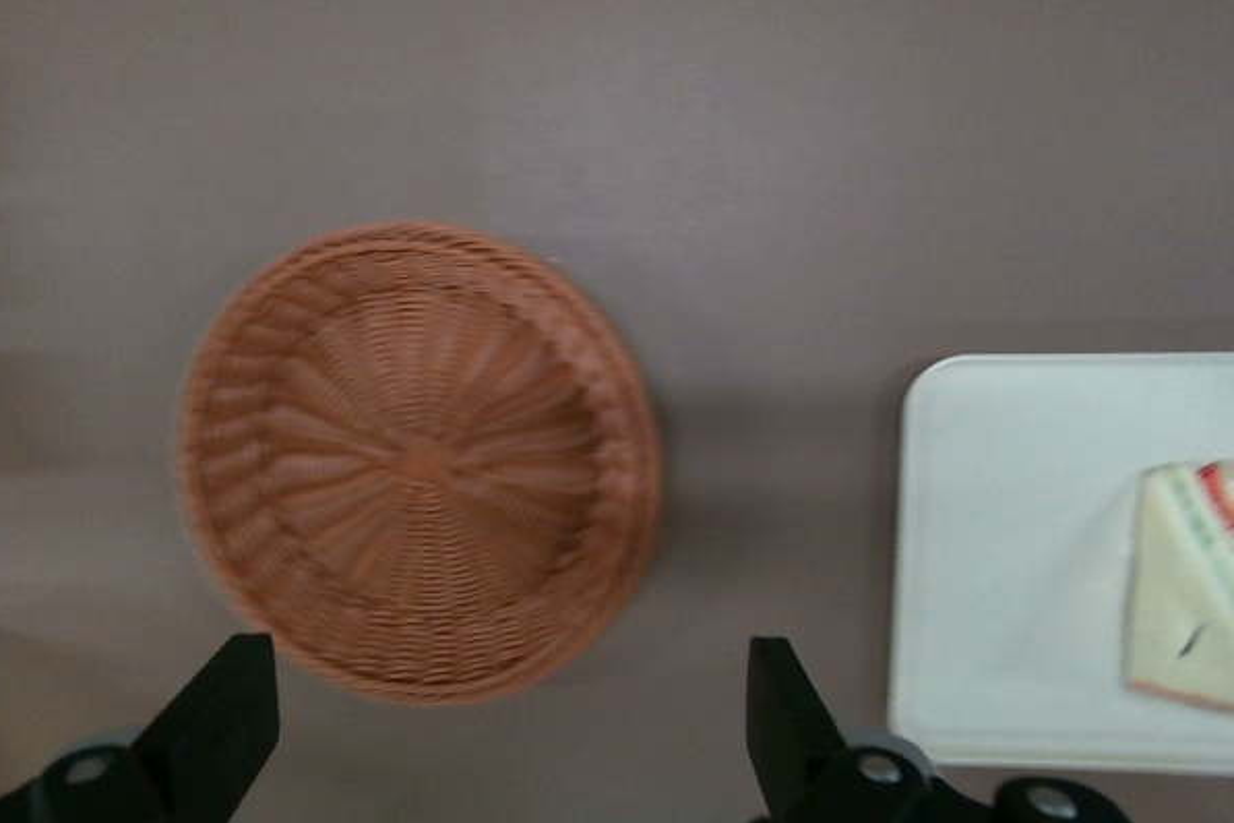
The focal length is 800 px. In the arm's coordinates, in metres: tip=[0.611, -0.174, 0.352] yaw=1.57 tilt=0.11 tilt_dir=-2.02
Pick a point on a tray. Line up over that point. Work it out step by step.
Tray: pixel (1009, 565)
Where the gripper would land: (608, 414)
Offset right in the picture ≈ 0.250 m
Offset up in the picture ≈ -0.102 m
Picture right, in the arm's axes = (cos(yaw), sin(yaw)) = (cos(1.57), sin(1.57)) = (0.001, 1.000)
Picture up, in the arm's axes = (-sin(yaw), cos(yaw)) = (-1.000, 0.001)
Move = offset right × picture right + offset up × picture up = 0.250 × (0.001, 1.000) + (-0.102) × (-1.000, 0.001) = (0.102, 0.250) m
Target = tip + move = (0.611, -0.174) + (0.102, 0.250) = (0.713, 0.076) m
Distance to move = √(0.102² + 0.250²) = 0.270 m
Already lined up (within 0.02 m)? 0.270 ≥ 0.02, so no
